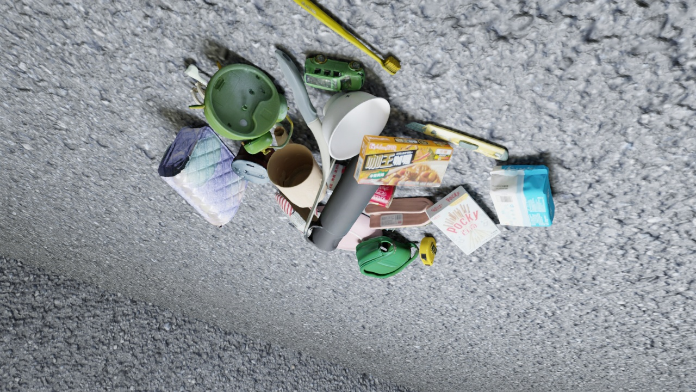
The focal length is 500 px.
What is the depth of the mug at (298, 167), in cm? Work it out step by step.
Edges: (278, 127), (309, 208)
True size across the view ≈ 15.5 cm
Apparent size = sqrt((309 - 278)^2 + (208 - 127)^2) = 87 px
Distance from the camera = focal length * true size / apparent size = 500 * 15.5 / 87 = 89.1 cm
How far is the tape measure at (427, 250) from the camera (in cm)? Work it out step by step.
Edges: (428, 235), (428, 266)
True size across the view ≈ 6.8 cm
Apparent size = 266 - 235 = 31 px
Distance from the camera = focal length * true size / apparent size = 500 * 6.8 / 31 = 109.7 cm
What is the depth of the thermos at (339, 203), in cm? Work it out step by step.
Edges: (358, 156), (310, 241)
True size across the view ≈ 17.5 cm
Apparent size = sqrt((358 - 310)^2 + (241 - 156)^2) = 98 px
Distance from the camera = focal length * true size / apparent size = 500 * 17.5 / 98 = 89.3 cm
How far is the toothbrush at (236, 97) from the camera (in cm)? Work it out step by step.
Edges: (189, 106), (287, 106)
True size across the view ≈ 16.8 cm
Apparent size = 287 - 189 = 98 px
Distance from the camera = focal length * true size / apparent size = 500 * 16.8 / 98 = 85.7 cm
